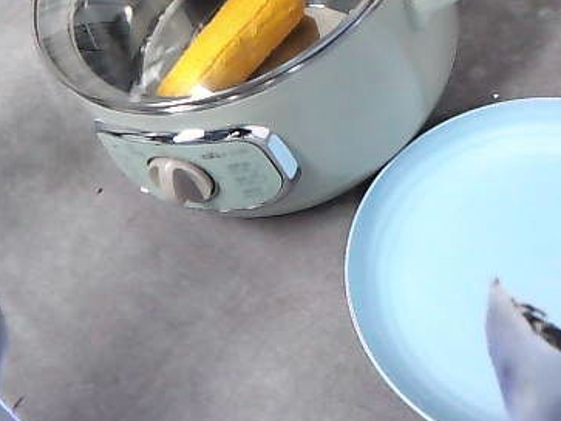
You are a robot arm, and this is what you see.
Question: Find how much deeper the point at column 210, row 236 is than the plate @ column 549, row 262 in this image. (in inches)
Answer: The point at column 210, row 236 sits 3.3 inches further back.

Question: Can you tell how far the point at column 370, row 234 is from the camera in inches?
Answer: Depth: 16.3 inches.

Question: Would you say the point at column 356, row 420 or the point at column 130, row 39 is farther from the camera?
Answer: That's the point at column 130, row 39.

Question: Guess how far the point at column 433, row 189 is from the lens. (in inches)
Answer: The camera is 16.7 inches from the point at column 433, row 189.

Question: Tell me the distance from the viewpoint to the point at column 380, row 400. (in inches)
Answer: It's 15.2 inches away.

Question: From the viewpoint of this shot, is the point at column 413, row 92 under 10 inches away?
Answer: no

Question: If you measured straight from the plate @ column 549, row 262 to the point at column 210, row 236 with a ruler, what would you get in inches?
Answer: They're about 8.3 inches apart.

